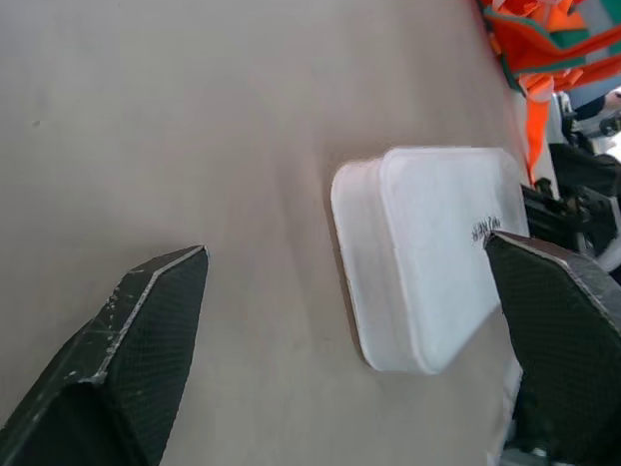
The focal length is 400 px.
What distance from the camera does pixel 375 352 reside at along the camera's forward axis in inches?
5.64

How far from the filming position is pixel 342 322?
14.8 centimetres

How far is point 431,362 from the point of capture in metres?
0.134

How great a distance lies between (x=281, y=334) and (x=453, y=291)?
0.070 metres

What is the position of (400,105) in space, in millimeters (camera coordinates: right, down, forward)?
(49, -69, 212)

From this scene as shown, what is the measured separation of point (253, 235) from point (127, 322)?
6.1cm

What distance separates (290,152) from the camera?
0.139 m

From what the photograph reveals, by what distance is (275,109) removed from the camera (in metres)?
0.136

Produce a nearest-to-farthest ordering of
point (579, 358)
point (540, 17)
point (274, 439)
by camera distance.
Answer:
1. point (579, 358)
2. point (274, 439)
3. point (540, 17)

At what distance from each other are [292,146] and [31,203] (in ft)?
0.272

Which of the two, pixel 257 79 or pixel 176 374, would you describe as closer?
pixel 176 374

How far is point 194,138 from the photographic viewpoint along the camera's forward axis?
11.0cm

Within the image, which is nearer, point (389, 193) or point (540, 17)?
point (389, 193)

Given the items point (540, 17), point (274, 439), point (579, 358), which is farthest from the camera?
point (540, 17)

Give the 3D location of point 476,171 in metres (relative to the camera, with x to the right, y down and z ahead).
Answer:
(0.077, -0.029, 0.182)

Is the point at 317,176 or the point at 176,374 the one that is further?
the point at 317,176

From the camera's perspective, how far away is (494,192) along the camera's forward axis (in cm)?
19.8

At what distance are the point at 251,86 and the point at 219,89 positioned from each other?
0.53 inches

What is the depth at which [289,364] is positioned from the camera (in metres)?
0.123

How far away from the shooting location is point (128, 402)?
60 millimetres

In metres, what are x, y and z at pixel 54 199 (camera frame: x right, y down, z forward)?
(-0.054, -0.007, 0.083)

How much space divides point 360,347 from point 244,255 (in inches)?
2.57
